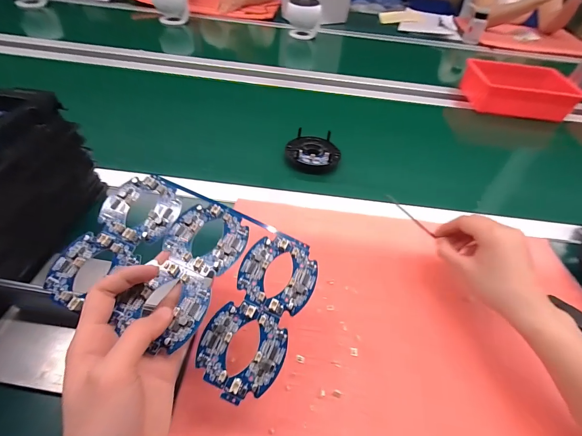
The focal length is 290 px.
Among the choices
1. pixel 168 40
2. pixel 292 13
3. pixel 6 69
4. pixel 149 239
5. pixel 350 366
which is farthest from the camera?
pixel 168 40

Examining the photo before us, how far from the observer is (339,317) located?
1.121 ft

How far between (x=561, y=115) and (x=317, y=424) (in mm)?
943

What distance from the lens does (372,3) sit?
232.3 centimetres

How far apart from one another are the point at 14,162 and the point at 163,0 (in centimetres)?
101.2

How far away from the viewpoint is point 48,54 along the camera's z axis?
3.080ft

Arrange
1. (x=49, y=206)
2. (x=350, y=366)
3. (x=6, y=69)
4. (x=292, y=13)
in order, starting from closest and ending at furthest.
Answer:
(x=350, y=366) → (x=49, y=206) → (x=6, y=69) → (x=292, y=13)

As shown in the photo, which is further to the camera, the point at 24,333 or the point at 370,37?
the point at 370,37

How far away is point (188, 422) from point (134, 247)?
6.47 inches

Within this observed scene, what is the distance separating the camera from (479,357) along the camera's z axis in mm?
310

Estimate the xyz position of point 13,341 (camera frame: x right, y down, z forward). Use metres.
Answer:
(-0.301, 0.133, 0.320)

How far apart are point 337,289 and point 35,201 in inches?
14.66

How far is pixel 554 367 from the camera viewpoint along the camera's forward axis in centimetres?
26.3

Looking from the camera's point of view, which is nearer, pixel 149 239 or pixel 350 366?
pixel 149 239

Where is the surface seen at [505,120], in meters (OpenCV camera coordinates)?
(0.600, -0.273, 0.824)

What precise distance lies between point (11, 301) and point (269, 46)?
5.499ft

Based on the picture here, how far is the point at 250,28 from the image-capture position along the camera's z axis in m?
1.529

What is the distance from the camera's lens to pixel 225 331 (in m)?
0.239

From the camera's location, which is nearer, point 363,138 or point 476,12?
point 363,138

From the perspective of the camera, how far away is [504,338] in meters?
0.314

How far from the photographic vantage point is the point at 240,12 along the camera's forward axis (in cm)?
121.3

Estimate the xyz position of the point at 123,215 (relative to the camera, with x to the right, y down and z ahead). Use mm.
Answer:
(-157, -3, 276)

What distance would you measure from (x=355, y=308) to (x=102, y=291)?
25.8 cm
